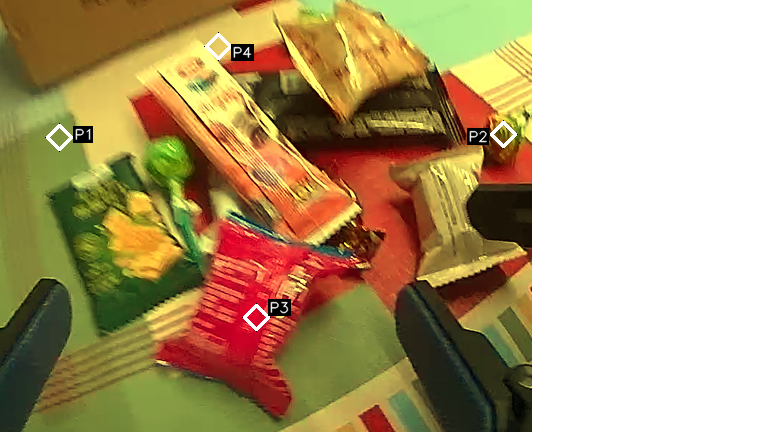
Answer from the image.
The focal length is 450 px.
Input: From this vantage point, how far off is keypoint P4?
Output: 30 cm.
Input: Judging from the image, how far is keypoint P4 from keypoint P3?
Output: 21 cm.
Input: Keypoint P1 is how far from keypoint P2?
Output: 26 cm.
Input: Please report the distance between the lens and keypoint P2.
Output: 21 cm.
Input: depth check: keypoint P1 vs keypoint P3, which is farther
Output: Keypoint P1.
